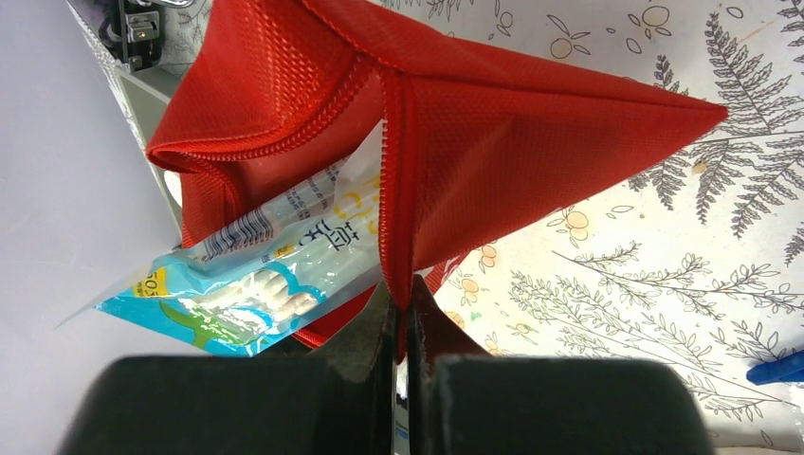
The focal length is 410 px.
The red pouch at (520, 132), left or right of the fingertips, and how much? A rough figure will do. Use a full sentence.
Measured sideways from the fingers, the position of the red pouch at (520, 132) is 0.03 metres to the right.
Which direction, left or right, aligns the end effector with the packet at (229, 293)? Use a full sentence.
The side of the gripper that the packet at (229, 293) is on is the left.
